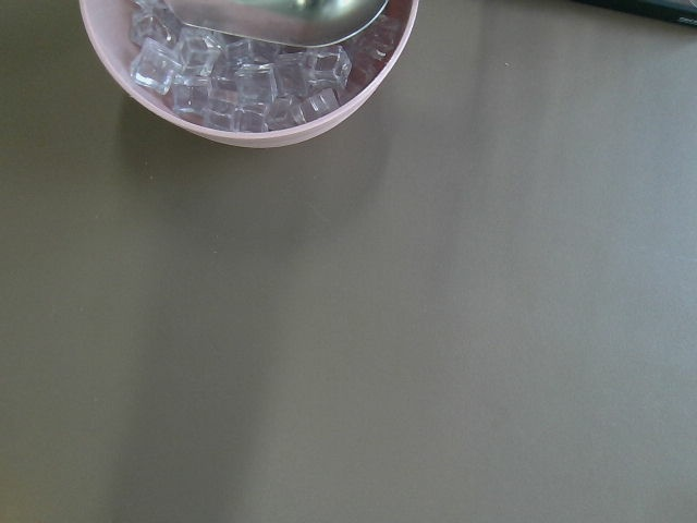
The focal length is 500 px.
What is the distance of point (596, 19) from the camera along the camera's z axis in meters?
0.400

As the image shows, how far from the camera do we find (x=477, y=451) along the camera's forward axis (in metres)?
0.359

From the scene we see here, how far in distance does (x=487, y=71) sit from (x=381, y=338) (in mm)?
222

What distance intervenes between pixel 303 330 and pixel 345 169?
0.124 meters

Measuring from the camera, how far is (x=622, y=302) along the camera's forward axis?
1.229 ft

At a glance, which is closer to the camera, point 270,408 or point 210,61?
point 210,61

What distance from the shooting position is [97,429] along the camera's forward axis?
1.154ft

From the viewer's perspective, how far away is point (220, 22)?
1.024 ft

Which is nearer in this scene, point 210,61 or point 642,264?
point 210,61

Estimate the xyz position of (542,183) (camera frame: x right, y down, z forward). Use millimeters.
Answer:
(147, -58, 383)

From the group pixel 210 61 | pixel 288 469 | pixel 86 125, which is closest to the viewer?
pixel 210 61

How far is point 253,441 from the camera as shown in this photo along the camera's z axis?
35.5 cm

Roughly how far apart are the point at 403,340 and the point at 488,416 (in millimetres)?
81

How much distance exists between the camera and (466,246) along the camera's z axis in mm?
375

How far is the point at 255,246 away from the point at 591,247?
0.251 m

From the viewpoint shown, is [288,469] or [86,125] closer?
[288,469]

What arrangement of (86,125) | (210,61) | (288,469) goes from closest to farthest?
(210,61) < (288,469) < (86,125)

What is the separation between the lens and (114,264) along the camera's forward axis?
365 mm

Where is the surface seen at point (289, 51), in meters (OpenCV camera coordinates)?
(-0.039, -0.133, 0.322)

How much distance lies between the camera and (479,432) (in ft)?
1.182

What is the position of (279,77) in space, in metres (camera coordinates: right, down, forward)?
(-0.046, -0.118, 0.326)

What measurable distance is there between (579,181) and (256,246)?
0.250 m

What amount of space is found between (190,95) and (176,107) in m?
0.012
